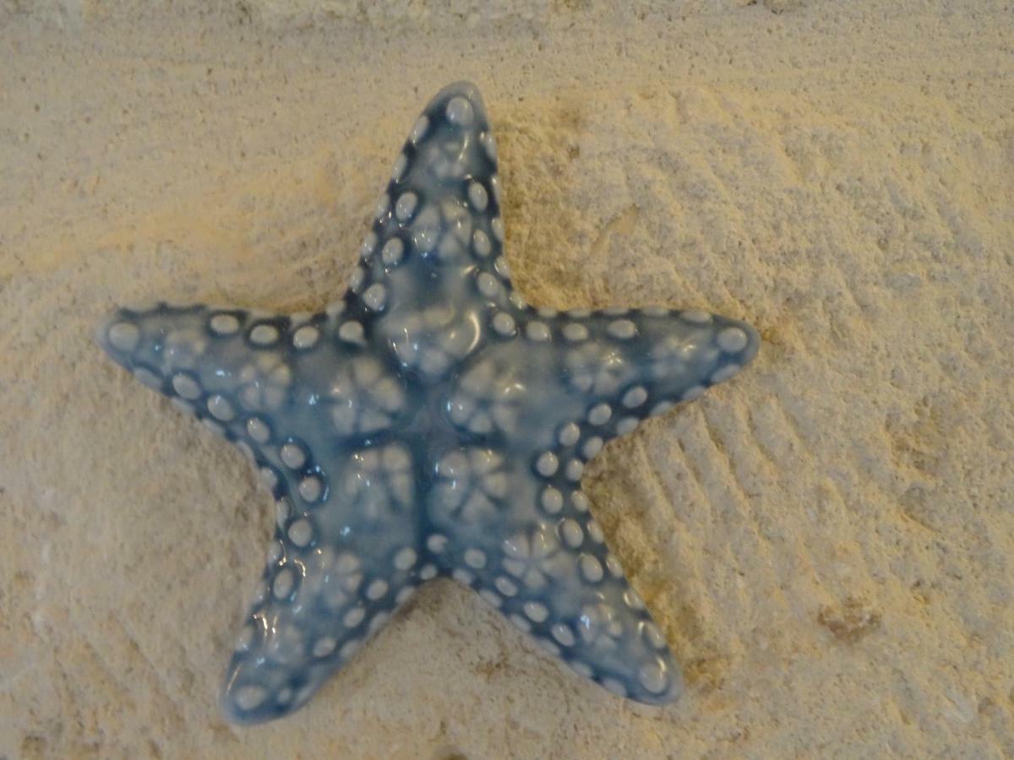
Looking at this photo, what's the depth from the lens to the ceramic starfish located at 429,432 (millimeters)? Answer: 241
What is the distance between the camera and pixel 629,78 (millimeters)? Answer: 271
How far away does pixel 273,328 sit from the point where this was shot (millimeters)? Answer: 245
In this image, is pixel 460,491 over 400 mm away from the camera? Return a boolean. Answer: False
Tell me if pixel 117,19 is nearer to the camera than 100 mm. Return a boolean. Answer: False
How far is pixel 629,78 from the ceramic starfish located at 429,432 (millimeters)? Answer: 82
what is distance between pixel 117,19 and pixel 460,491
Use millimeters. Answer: 115
